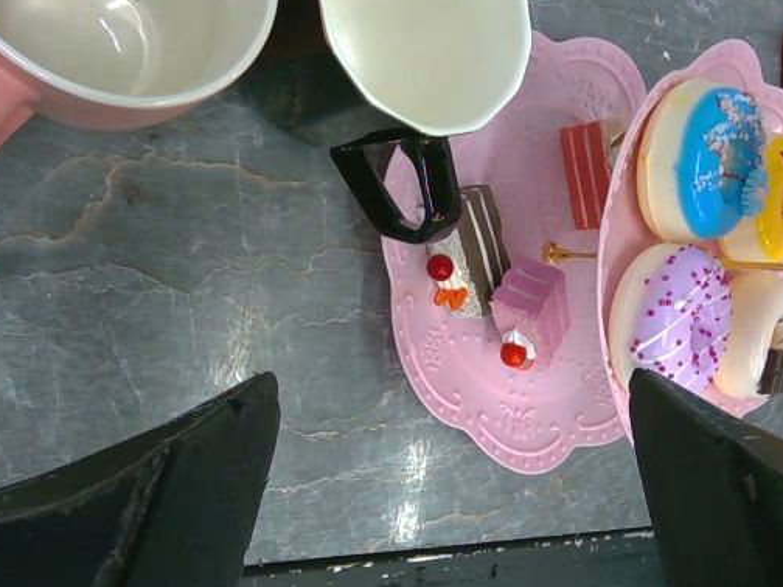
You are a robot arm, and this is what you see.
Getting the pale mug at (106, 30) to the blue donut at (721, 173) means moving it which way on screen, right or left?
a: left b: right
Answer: b
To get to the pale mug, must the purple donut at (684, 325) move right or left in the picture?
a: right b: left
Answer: b
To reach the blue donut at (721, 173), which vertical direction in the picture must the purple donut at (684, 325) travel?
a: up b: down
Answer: a
